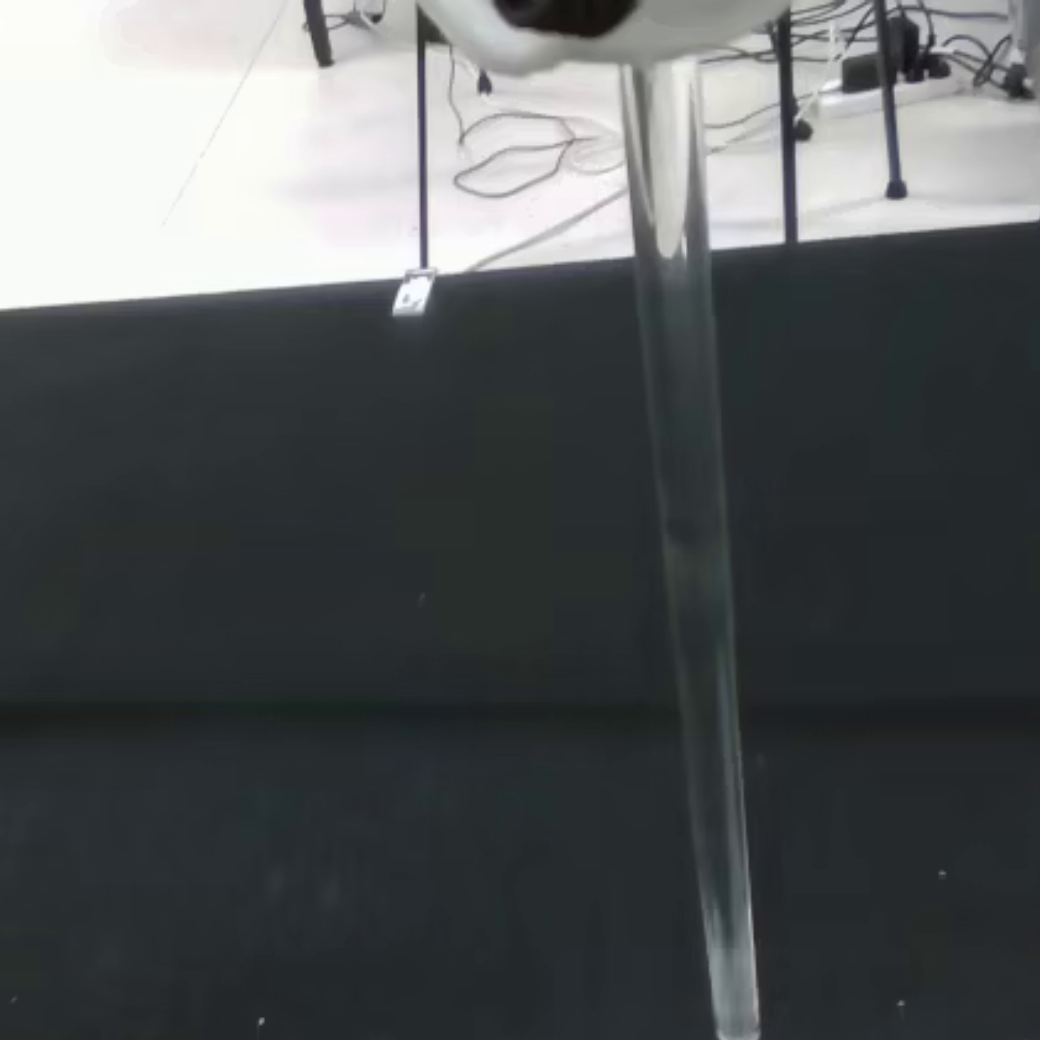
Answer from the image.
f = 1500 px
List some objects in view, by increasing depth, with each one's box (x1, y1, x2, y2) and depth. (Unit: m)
1. silver metal clip: [393, 269, 437, 316]; 0.843 m
2. white power strip: [815, 67, 971, 119]; 2.525 m

